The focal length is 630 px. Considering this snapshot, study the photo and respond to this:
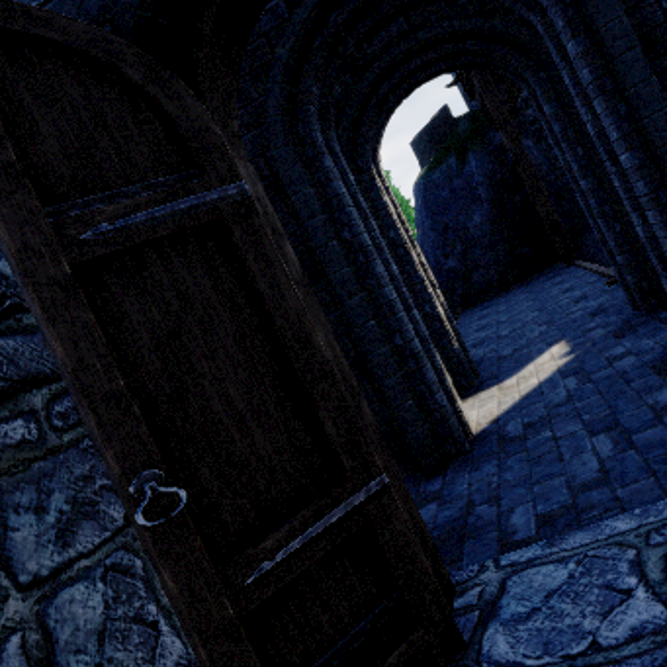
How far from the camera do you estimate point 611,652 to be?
1918 millimetres

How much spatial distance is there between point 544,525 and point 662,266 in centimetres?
229

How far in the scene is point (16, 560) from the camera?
6.41ft

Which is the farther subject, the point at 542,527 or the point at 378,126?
the point at 378,126

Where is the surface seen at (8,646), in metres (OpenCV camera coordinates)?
(-0.91, 0.87, 1.83)

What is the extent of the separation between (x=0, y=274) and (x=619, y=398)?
356cm

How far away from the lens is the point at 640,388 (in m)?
4.00

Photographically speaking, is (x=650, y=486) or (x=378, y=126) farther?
(x=378, y=126)

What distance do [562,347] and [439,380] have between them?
82.8 inches

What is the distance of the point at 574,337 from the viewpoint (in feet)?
20.9

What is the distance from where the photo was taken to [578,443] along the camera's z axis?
3.62 metres

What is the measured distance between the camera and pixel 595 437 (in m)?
3.58

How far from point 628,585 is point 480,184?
13.6m

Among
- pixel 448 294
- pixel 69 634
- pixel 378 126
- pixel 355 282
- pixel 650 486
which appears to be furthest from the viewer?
pixel 448 294

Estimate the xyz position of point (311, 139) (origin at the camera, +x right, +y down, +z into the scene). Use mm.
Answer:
(-140, -1372, 4330)

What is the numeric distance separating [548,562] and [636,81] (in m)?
2.77

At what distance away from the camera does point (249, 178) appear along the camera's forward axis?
254 cm

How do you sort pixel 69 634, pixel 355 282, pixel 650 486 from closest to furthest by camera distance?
1. pixel 69 634
2. pixel 650 486
3. pixel 355 282

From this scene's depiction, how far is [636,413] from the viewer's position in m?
3.63

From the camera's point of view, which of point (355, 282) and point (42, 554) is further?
point (355, 282)

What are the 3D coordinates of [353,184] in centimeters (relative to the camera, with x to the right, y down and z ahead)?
(16, -114, 468)

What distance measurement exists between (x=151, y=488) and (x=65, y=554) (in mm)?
556

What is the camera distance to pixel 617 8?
3540mm
